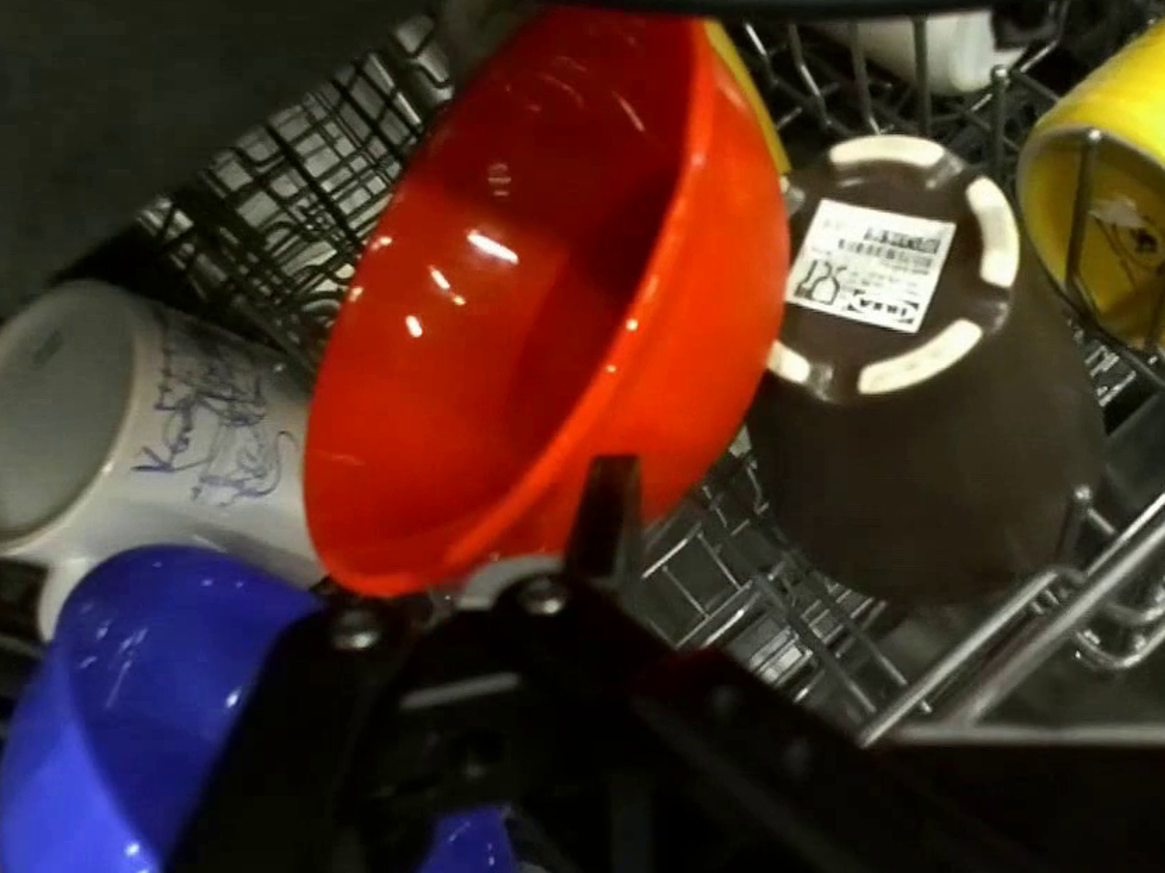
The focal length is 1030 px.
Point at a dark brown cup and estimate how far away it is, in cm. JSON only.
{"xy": [945, 481], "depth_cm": 22.3}
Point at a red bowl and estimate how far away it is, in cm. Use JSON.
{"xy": [539, 286], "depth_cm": 26.6}
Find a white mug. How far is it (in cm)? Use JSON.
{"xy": [196, 430], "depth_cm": 27.6}
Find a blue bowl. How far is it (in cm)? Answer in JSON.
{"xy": [154, 704], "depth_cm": 20.8}
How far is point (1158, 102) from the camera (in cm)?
25.7
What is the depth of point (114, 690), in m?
0.201
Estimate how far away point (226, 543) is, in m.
0.280
